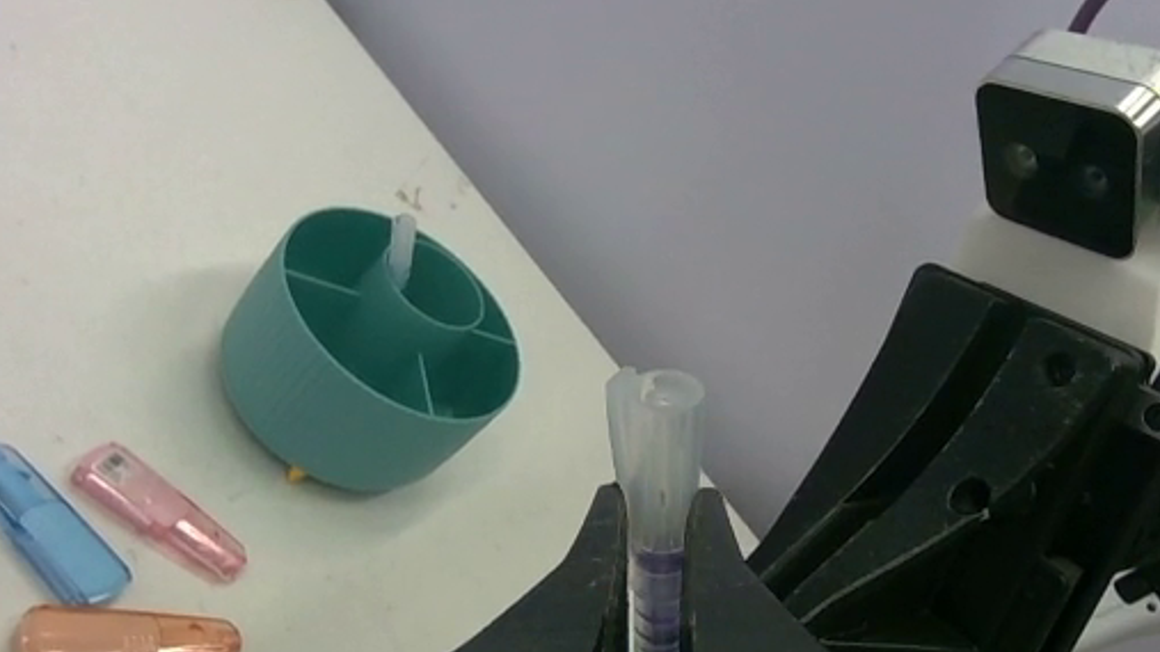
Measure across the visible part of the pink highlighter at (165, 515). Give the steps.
Actual span ≈ 8.5 cm
Edge pixels: (85, 456), (239, 571)
Span in the image = √((239 - 85)² + (571 - 456)²) = 192 px
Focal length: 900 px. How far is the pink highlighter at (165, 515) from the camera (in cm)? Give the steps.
Distance from the camera = focal length · actual span / span in the image = 900 · 8.5 / 192 = 39.8 cm
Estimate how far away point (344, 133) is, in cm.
71.7
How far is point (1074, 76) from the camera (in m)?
0.190
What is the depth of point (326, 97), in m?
0.729
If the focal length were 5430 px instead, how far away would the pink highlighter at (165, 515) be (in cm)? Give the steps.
Distance from the camera = focal length · actual span / span in the image = 5430 · 8.5 / 192 = 240.4 cm
